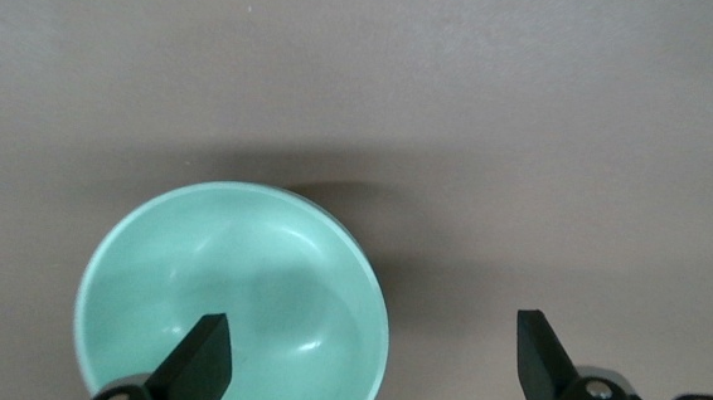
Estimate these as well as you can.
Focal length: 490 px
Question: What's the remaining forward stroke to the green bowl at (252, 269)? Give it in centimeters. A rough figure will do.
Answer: approx. 8 centimeters

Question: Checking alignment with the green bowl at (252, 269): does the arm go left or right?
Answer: left

